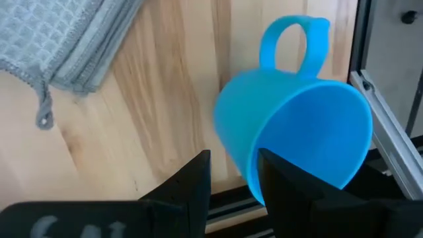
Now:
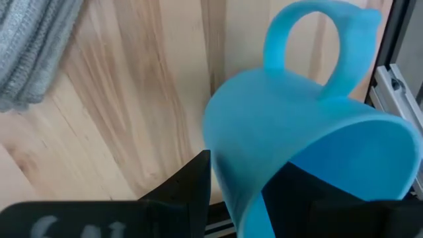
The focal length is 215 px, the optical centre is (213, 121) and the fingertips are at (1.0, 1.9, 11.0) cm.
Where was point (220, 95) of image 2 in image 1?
[226, 90]
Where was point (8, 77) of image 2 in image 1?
[81, 70]
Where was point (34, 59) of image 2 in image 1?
[98, 58]
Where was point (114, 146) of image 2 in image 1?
[142, 133]
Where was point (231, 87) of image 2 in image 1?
[234, 83]
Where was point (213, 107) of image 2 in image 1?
[221, 100]
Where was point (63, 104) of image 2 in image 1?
[108, 96]
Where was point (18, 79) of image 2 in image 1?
[86, 71]
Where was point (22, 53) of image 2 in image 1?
[93, 53]
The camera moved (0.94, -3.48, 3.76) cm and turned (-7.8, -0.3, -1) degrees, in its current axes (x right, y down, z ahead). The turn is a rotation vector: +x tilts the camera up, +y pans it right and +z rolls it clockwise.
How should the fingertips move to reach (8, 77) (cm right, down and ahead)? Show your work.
Match in image 1: (81, 70)
Lens distortion: small
Without the rotation = (81, 70) rotated by (7.8, 0.3, 1) degrees = (78, 36)
Disparity in x = 78 - 8 = 70 px
Pixels from centre = 78 - 213 = -135 px
Depth = (focal length * move right - pixels from centre * move ahead) / disparity = (215 * 0.94 - (-135) * 3.76) / 70 = (202.1 - (-507.6)) / 70 = 709.7 / 70 = 10.1 cm
Right of the camera ≈ -9.8 cm
Down from the camera ≈ -2.1 cm
From the fingertips = (right, down, depth) - fingertips = (-9.8, -2.1, 10.1) - (1.0, 1.9, 11.0) = (-10.8, -4.0, -0.9) cm
Would closing now pinch that exact spot? no
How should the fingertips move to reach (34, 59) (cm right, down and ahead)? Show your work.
Match in image 1: (98, 58)
Lens distortion: small
Without the rotation = (98, 58) rotated by (7.8, 0.3, 1) degrees = (95, 23)
Disparity in x = 95 - 34 = 61 px
Pixels from centre = 95 - 213 = -118 px
Depth = (focal length * move right - pixels from centre * move ahead) / disparity = (215 * 0.94 - (-118) * 3.76) / 61 = (202.1 - (-443.68)) / 61 = 645.78 / 61 = 10.6 cm
Right of the camera ≈ -9.0 cm
Down from the camera ≈ -3.1 cm
From the fingertips = (right, down, depth) - fingertips = (-9.0, -3.1, 10.6) - (1.0, 1.9, 11.0) = (-10.0, -5.0, -0.4) cm
Would closing now pinch that exact spot? no
